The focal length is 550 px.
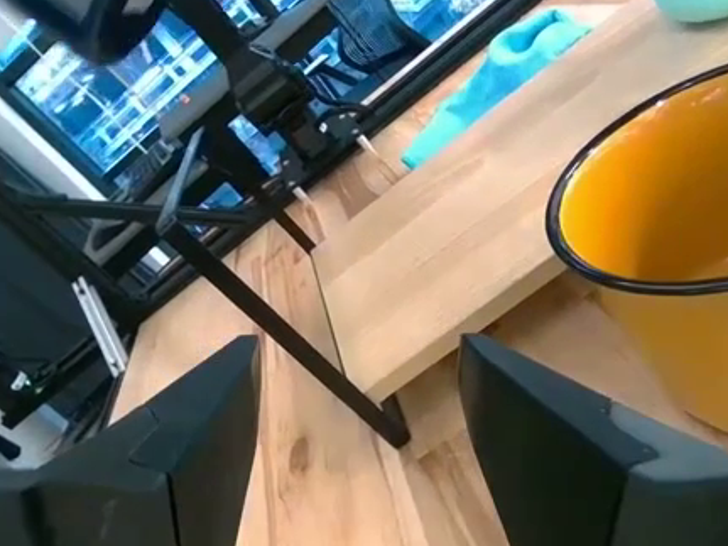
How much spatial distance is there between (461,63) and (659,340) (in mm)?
599

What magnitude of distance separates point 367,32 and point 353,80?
0.792ft

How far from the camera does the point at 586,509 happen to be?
68 millimetres

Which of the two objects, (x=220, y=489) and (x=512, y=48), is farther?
(x=512, y=48)

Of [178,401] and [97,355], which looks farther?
[97,355]

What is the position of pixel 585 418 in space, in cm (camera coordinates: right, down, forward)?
(2.8, 1.8, 7.3)

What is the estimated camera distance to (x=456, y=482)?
27.1 cm

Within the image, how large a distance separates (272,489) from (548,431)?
30.7cm

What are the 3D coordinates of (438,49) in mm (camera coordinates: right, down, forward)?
(100, -306, 755)

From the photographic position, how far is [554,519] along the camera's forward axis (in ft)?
0.245

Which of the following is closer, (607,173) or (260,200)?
(607,173)

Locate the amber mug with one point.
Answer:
(710,279)

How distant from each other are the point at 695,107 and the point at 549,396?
0.190 meters

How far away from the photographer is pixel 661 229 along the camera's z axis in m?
0.238

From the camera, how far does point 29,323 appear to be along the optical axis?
9.361ft

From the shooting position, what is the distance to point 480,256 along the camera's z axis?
31.2cm

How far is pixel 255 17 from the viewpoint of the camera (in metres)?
1.478

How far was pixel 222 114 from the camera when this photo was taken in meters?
1.010
